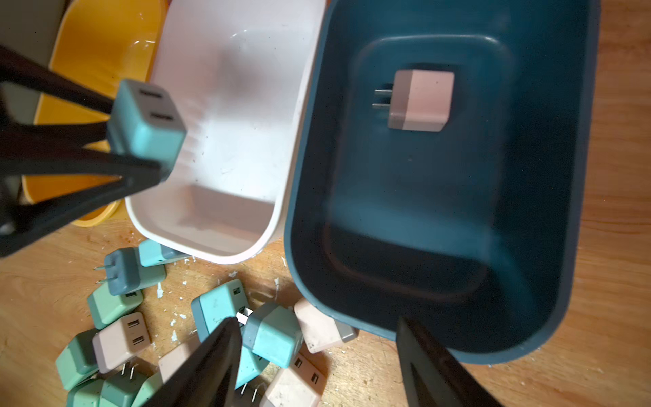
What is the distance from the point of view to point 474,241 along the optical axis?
0.610 feet

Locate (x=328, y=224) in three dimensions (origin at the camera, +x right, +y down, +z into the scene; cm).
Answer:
(0.9, 2.3, 21.8)

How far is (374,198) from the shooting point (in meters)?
0.212

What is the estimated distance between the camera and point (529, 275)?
14.3 cm

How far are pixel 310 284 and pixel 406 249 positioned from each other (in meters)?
0.092

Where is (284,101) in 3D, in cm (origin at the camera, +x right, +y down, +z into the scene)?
(-3.7, -9.9, 25.1)

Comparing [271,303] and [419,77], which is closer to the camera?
[419,77]

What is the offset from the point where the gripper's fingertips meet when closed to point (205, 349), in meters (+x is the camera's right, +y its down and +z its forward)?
(-0.036, -0.006, -0.023)

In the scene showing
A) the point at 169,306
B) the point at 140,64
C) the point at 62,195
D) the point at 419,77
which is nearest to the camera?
the point at 62,195

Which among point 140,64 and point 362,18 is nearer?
point 362,18

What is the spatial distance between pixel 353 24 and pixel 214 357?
0.237 metres

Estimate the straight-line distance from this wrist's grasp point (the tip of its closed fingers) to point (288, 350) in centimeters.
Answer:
11.0

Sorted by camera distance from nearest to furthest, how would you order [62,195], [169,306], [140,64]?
1. [62,195]
2. [169,306]
3. [140,64]

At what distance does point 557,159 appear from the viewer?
136 mm

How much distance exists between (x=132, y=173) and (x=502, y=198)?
25.3cm

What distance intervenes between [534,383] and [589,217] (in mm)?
122

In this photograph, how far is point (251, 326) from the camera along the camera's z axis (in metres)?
0.191

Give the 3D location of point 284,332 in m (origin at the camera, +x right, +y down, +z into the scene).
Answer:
(-0.028, 0.103, 0.187)

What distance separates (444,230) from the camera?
0.635 feet

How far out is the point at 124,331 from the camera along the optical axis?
24.9 centimetres

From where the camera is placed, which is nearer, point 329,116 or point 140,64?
point 329,116

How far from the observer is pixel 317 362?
8.42 inches

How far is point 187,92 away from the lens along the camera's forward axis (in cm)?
25.1

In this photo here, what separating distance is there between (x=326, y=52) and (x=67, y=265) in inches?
17.00

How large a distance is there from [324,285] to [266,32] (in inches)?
10.52

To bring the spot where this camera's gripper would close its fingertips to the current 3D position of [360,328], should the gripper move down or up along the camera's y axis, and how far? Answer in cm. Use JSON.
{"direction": "down", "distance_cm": 2.6}

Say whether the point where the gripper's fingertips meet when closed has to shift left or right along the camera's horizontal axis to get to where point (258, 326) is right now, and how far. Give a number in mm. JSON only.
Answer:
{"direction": "left", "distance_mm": 50}
